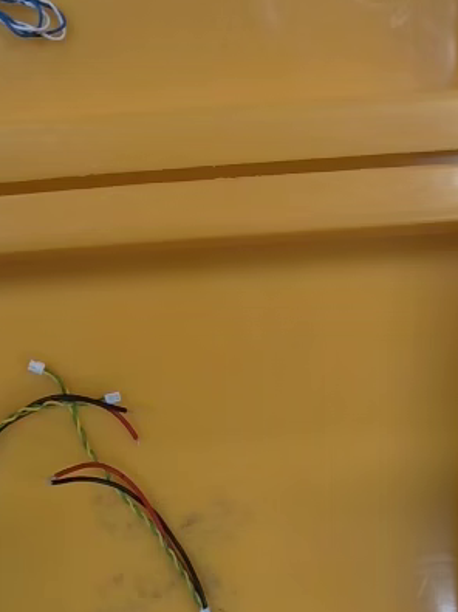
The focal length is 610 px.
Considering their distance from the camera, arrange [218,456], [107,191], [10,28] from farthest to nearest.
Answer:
1. [218,456]
2. [10,28]
3. [107,191]

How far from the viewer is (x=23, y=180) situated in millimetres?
160

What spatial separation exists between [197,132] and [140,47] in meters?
0.08

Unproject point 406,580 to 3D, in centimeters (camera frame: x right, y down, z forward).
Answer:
(7.4, 11.5, 25.4)

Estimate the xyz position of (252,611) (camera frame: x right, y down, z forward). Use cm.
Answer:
(1.0, 12.8, 24.9)

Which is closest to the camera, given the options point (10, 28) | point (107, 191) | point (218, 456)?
point (107, 191)

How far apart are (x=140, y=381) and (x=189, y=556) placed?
7.7 centimetres

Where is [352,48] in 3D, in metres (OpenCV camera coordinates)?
(0.043, -0.090, 0.225)

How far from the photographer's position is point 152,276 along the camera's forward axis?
0.23 m

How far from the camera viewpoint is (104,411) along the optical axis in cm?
23.3

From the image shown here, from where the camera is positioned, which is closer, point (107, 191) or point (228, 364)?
point (107, 191)

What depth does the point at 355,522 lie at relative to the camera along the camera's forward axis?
0.814 feet

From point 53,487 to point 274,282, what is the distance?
0.12 m

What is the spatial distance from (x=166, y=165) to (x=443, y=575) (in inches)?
8.07

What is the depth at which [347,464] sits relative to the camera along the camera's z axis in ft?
0.80

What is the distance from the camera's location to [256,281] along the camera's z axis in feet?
0.76

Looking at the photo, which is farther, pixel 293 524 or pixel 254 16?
pixel 293 524

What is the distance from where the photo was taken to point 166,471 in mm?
238

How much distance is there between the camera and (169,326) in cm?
23.2

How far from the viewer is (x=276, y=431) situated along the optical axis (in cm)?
24.0

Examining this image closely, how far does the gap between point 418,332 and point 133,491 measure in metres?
0.13

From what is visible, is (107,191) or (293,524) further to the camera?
(293,524)

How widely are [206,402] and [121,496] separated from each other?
0.05 meters
